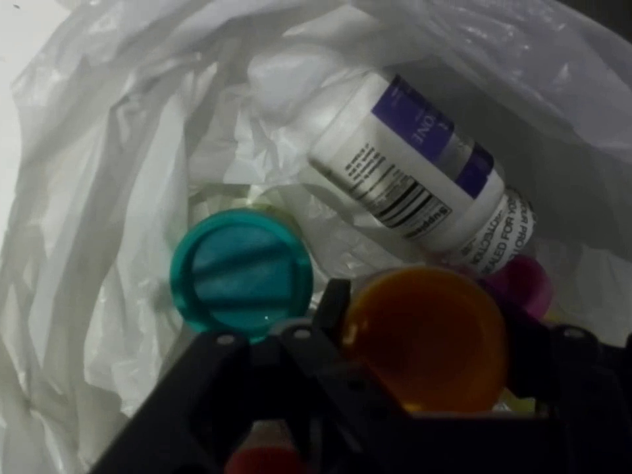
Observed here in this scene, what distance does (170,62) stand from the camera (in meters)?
0.13

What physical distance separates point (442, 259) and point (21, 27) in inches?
7.75

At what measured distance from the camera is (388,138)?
0.16m

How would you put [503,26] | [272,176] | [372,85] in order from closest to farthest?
1. [503,26]
2. [372,85]
3. [272,176]

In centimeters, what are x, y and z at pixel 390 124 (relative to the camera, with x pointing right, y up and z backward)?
(2.5, 3.8, -16.1)

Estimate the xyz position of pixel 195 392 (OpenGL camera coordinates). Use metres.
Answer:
(-0.025, -0.032, -0.099)

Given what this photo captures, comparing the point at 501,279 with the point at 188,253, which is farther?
the point at 501,279

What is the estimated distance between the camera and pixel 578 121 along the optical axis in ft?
0.46

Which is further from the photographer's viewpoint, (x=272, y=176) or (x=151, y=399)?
(x=272, y=176)

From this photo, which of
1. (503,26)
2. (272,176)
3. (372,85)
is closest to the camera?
(503,26)

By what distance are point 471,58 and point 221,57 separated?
0.07 m

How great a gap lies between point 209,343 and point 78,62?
81 mm

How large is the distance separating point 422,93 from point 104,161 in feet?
0.36

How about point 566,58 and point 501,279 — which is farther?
point 501,279

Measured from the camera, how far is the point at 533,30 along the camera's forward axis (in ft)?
0.44

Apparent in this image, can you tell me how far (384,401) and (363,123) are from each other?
3.86 inches

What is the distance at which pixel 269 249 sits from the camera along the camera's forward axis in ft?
0.53

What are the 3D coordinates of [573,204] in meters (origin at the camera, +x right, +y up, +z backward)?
(0.097, 0.012, -0.182)

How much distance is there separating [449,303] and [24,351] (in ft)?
0.44

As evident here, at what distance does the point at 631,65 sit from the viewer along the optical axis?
0.458ft

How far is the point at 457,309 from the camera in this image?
13.2cm

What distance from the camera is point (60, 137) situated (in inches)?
5.41

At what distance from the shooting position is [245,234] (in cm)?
16.1
